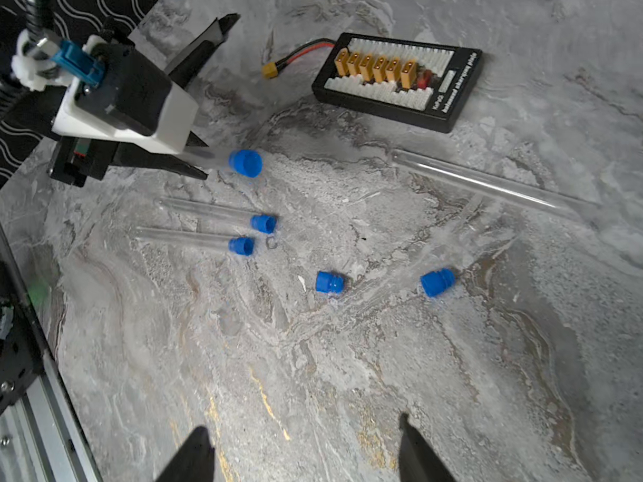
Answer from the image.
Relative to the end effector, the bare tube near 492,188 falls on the right.
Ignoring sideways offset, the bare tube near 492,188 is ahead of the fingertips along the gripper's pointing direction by 0.202 m.
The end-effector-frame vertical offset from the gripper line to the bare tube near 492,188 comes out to 0.005 m up.
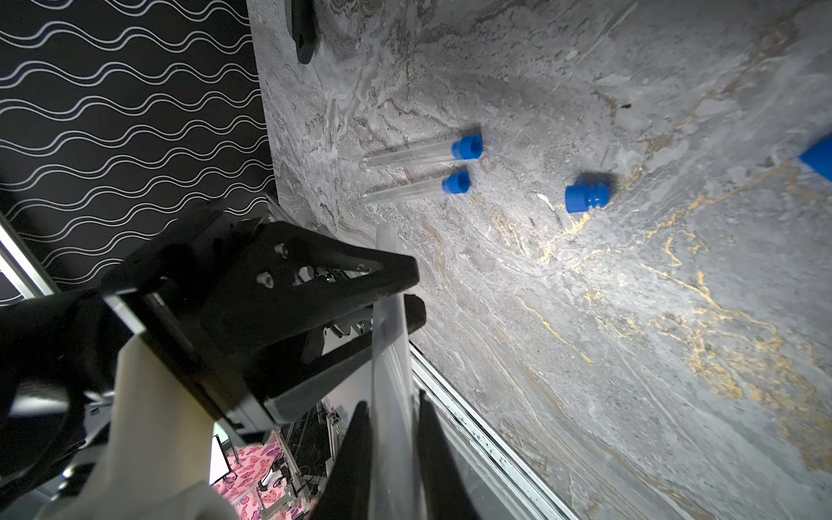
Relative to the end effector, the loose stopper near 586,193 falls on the right.
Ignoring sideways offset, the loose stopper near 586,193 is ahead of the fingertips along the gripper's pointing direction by 0.103 m.
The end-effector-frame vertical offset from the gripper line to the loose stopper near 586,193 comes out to 0.043 m up.
